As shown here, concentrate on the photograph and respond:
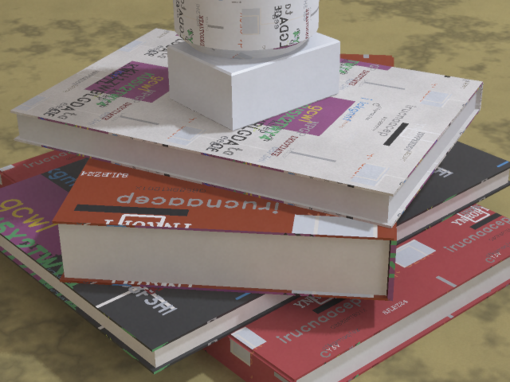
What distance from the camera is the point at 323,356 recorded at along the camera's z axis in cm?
36.0

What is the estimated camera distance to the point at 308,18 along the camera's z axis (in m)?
0.41

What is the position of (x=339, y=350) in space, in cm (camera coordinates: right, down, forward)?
(3.1, 5.9, 36.3)

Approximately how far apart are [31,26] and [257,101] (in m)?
0.38

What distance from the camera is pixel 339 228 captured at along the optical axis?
36.5cm

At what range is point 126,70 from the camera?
1.538ft

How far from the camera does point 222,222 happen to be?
0.37 m

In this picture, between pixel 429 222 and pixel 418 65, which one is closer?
pixel 429 222

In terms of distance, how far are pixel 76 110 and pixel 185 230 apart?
0.302 feet

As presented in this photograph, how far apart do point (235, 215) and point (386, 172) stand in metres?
0.06

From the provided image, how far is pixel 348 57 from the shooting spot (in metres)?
0.52

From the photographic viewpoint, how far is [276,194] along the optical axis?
1.260ft

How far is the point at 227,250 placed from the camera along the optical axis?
37.2cm

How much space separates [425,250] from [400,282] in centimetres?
2.8

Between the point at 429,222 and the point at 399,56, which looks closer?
the point at 429,222

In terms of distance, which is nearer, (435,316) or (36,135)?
(435,316)

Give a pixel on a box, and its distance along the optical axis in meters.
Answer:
[253, 81], 0.403 meters

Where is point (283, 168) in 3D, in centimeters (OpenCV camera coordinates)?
(1.1, -0.9, 37.7)
